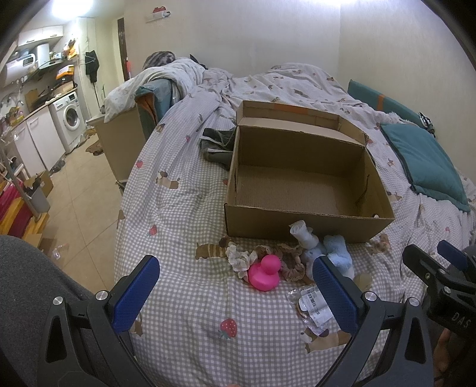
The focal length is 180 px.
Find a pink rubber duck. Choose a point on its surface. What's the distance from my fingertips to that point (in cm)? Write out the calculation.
Where the fingertips would meet: at (235, 250), depth ~ 13.1 cm
Pink rubber duck: at (263, 276), depth ~ 23.2 cm
Forward = object depth - fingertip depth = 23.2 - 13.1 = 10.1 cm
Right of the fingertips ~ 3.8 cm
Down from the fingertips ~ 6.4 cm
Distance = sqrt(forward**2 + right**2 + down**2) = sqrt(10.1**2 + 3.8**2 + 6.4**2) = 12.5 cm
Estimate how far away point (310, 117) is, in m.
0.461
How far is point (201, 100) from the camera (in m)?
0.675
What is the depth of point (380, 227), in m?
0.244
